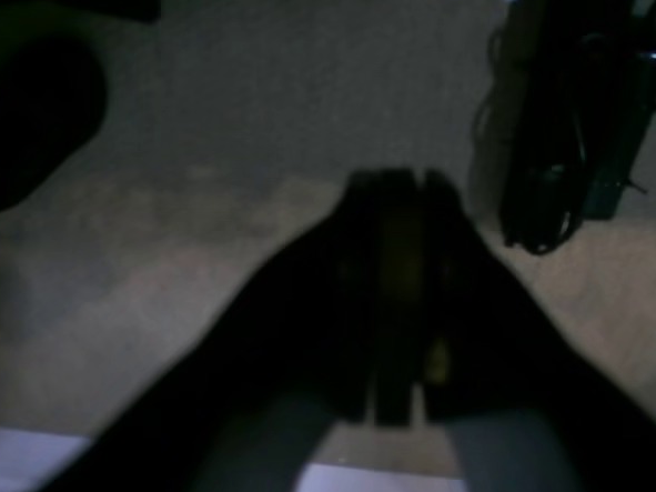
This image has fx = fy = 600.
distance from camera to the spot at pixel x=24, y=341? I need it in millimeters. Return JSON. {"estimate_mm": 1025}
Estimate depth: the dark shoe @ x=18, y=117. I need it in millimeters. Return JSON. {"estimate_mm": 674}
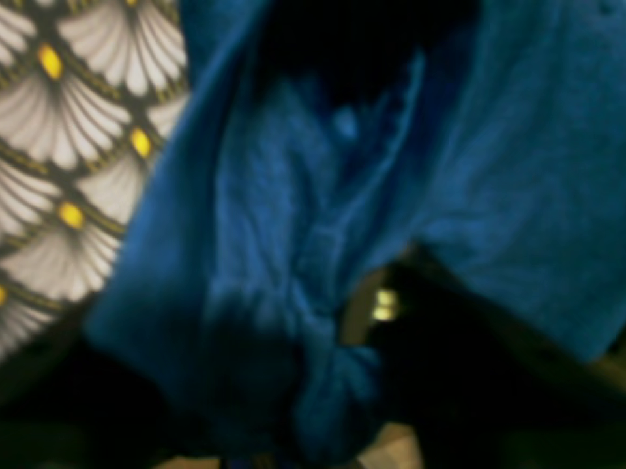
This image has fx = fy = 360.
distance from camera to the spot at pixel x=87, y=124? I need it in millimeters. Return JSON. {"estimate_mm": 81}
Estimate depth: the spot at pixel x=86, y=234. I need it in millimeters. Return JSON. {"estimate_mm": 86}
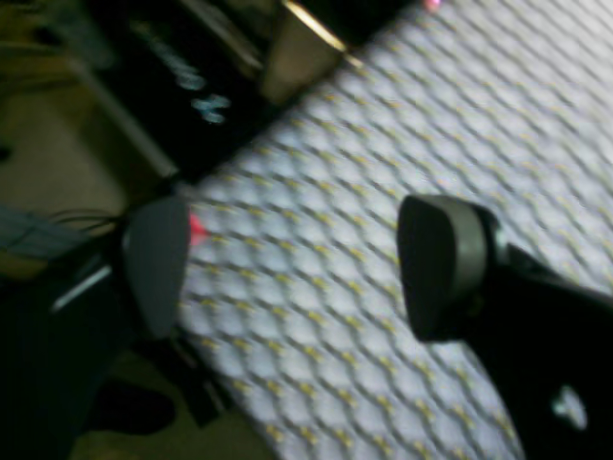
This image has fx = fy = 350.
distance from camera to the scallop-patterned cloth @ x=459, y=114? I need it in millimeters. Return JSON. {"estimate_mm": 316}
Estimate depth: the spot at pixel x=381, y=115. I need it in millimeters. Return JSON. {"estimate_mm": 317}
